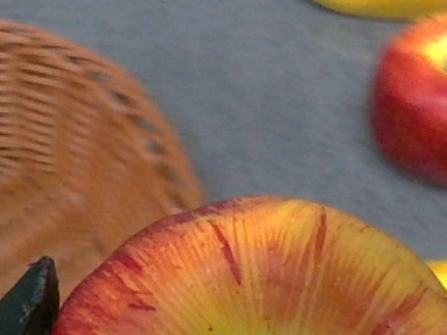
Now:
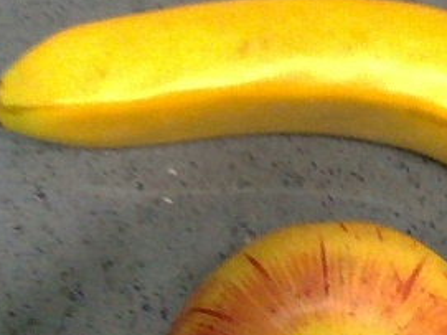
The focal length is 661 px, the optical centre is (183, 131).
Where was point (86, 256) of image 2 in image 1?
[331, 57]
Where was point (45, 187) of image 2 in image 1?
[315, 26]
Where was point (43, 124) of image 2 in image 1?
out of view
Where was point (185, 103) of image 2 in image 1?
out of view
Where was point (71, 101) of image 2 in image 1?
out of view
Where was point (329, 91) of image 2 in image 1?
out of view
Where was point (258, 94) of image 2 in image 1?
out of view
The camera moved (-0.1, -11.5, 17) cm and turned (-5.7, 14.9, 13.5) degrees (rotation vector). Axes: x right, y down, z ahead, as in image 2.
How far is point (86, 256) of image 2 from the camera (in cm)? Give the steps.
In image 1: (331, 57)
Lens distortion: small
Corrected for the turn = (331, 57) rotated by (5.7, -14.9, -13.5) degrees = (130, -21)
Shift in y = -21 - 256 = -277 px
Pixels from centre = -21 - 131 = -152 px
Depth = (focal length · move down - pixels from centre · move ahead) / shift = (661 · (-11.5) - (-152) · 17) / (-277) = (-7601.5 - (-2584)) / (-277) = -5017.5 / (-277) = 18.1 cm
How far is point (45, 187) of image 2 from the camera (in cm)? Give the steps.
In image 1: (315, 26)
Lens distortion: small
Corrected for the turn = (315, 26) rotated by (5.7, -14.9, -13.5) degrees = (108, -49)
Shift in y = -49 - 187 = -236 px
Pixels from centre = -49 - 131 = -180 px
Depth = (focal length · move down - pixels from centre · move ahead) / shift = (661 · (-11.5) - (-180) · 17) / (-236) = (-7601.5 - (-3060)) / (-236) = -4541.5 / (-236) = 19.2 cm
